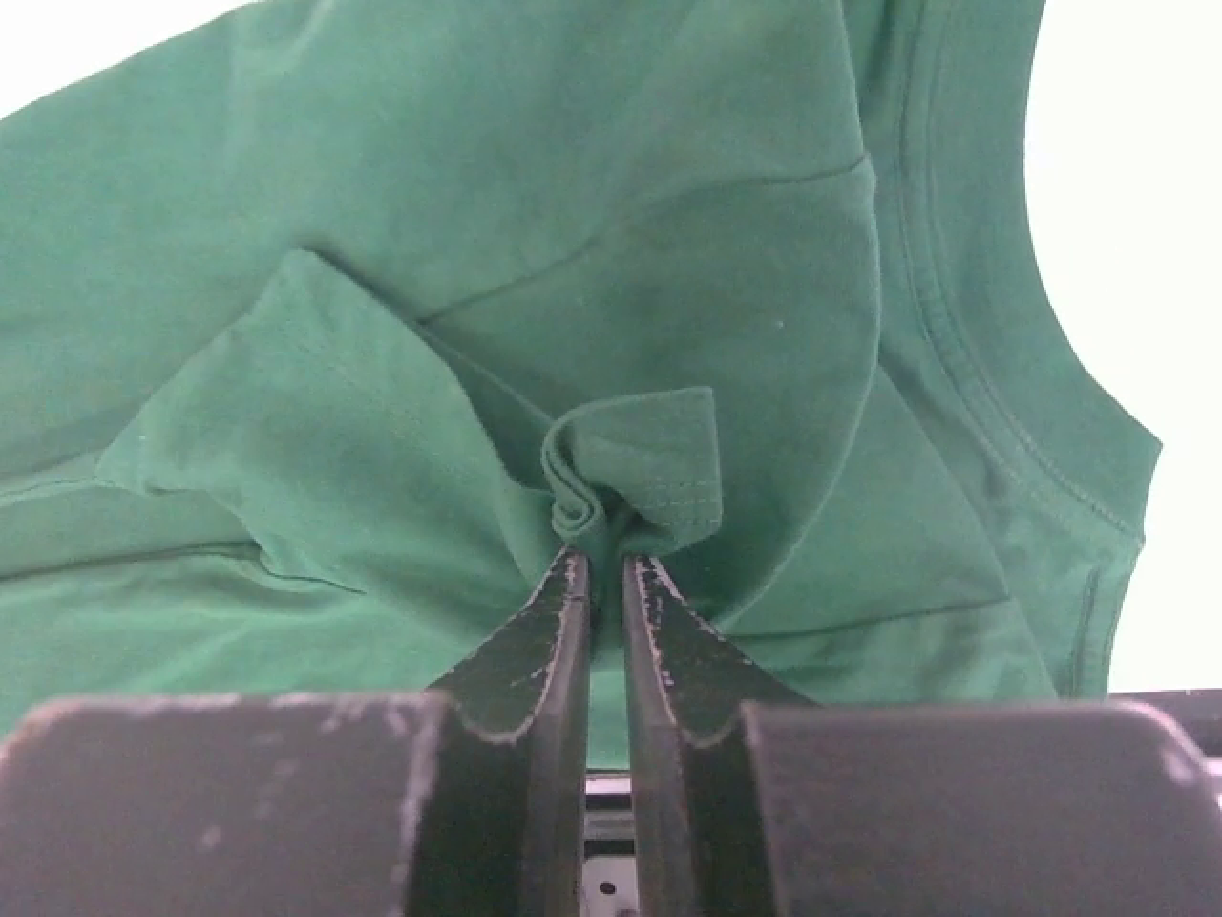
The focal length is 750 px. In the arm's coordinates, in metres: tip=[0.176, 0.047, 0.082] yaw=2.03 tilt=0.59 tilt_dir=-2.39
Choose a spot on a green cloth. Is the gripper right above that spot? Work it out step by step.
Green cloth: at (396, 300)
Where the gripper would land: (646, 457)
Error right in the picture: about -0.070 m
Error up in the picture: about 0.043 m
Picture right, in the arm's axes = (cos(yaw), sin(yaw)) = (cos(2.03), sin(2.03)) = (-0.443, 0.896)
Picture up, in the arm's axes = (-sin(yaw), cos(yaw)) = (-0.896, -0.443)
Move = error right * picture right + error up * picture up = -0.070 * (-0.443, 0.896) + 0.043 * (-0.896, -0.443) = (-0.008, -0.082) m
New position = tip + move = (0.176, 0.047) + (-0.008, -0.082) = (0.168, -0.035) m
Distance to move = sqrt((-0.008)^2 + (-0.082)^2) = 0.082 m
Lined up (within 0.02 m)? 0.082 >= 0.02, so no
